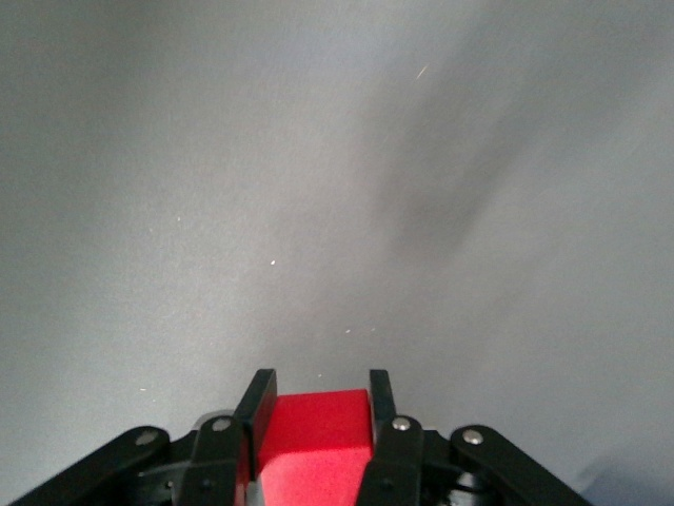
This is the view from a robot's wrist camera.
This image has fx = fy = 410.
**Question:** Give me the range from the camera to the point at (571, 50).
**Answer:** 8.4 in

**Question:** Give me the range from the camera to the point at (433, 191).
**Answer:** 9.3 in

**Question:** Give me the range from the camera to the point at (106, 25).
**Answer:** 8.3 in

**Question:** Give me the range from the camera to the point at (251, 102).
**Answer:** 8.7 in

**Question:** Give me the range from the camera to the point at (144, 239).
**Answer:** 10.1 in

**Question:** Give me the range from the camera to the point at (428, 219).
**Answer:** 9.5 in

